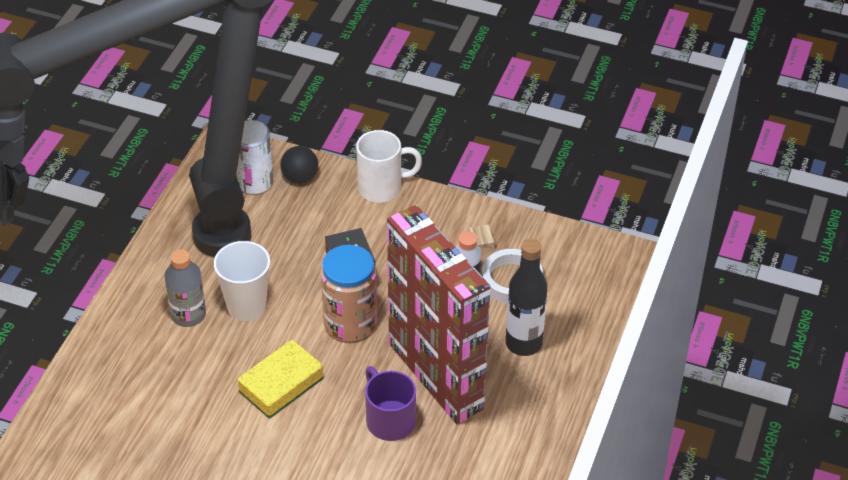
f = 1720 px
So which is further, the surface at (791, 380) or the cup at (243, 278)?

surface at (791, 380)

Please tell me the depth of the bottle at (185, 290) as seen from the camera. (Unit: m)

2.73

depth of the block at (483, 237)
(Unit: m)

2.90

Which is nearest the camera out of the mug at (390, 404) and the surface at (267, 23)?

mug at (390, 404)

